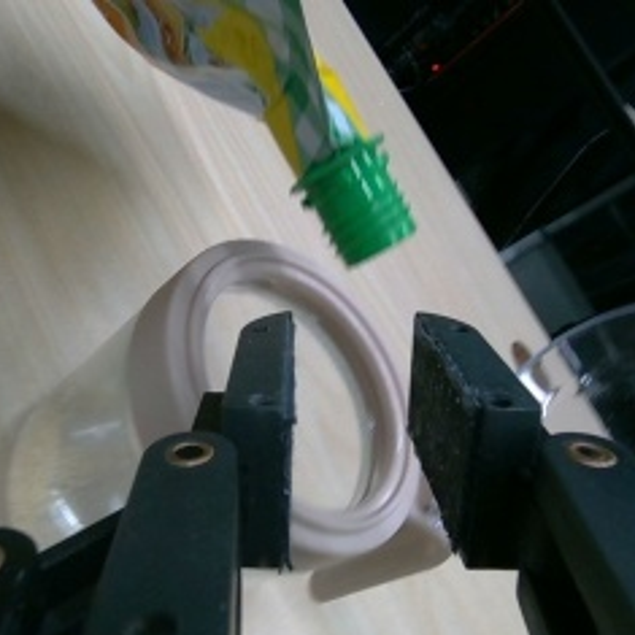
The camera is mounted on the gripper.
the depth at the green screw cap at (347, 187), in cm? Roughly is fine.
11

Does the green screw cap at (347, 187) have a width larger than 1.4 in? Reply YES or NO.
NO.

